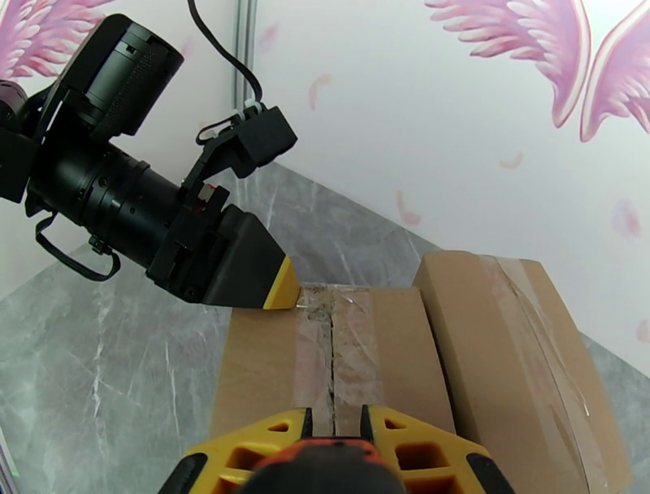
Between the surface at <306, 156> and the surface at <338, 86>, what's the distance?
16.2 centimetres
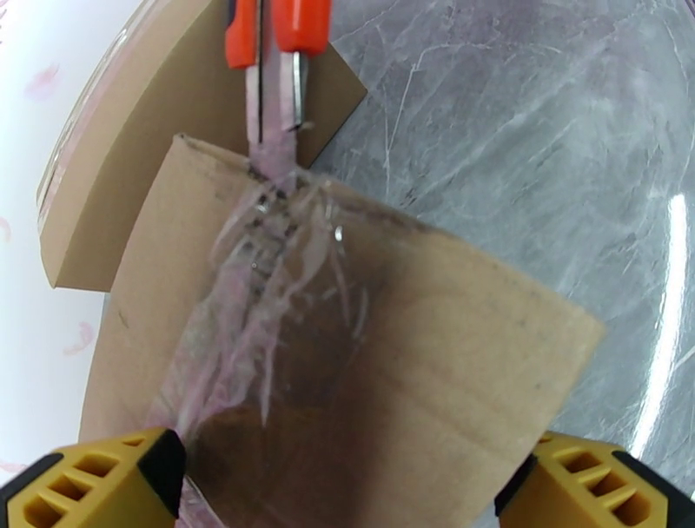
Between the surface at <612, 361> and the surface at <342, 42>, what's the distance?
34.8 centimetres
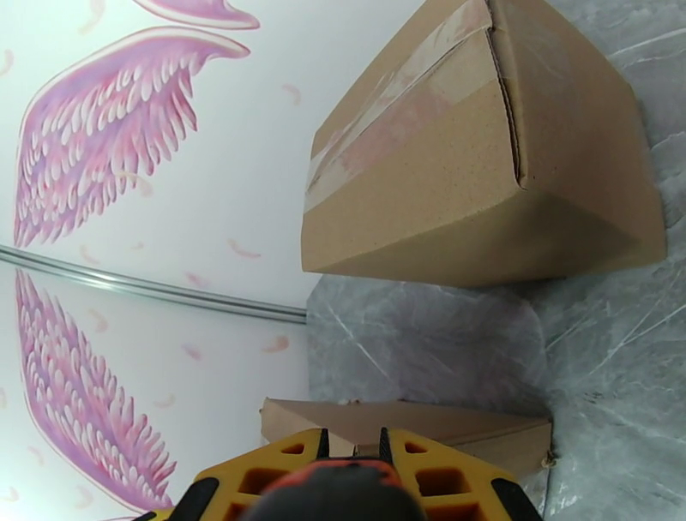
Between the surface at <617, 321> and the surface at <592, 72>, what's the distance?
15.9 centimetres
